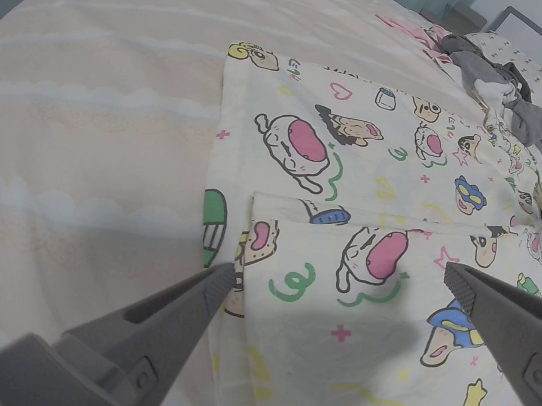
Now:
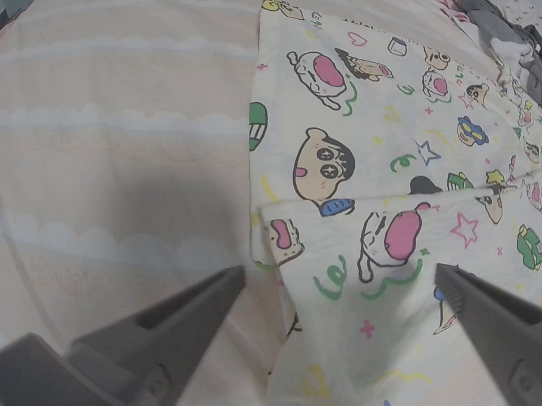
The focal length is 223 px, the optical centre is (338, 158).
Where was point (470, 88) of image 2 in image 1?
[461, 141]
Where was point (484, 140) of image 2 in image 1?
[482, 203]
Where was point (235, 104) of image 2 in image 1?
[185, 192]
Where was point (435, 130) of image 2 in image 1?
[433, 203]
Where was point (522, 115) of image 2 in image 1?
[512, 162]
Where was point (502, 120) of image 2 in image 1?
[495, 172]
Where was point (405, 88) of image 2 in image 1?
[397, 152]
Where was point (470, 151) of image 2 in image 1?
[470, 221]
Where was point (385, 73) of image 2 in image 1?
[373, 134]
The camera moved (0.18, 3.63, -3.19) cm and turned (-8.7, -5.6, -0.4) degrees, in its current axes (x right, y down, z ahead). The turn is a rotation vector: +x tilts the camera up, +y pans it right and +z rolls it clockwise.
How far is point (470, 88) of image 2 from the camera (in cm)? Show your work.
Match in image 1: (461, 141)
Lens distortion: too large to triangulate
Depth by eye ≈ 27.6 cm
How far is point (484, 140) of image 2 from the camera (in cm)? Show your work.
Match in image 1: (482, 203)
Lens distortion: too large to triangulate
Depth by eye ≈ 21.8 cm
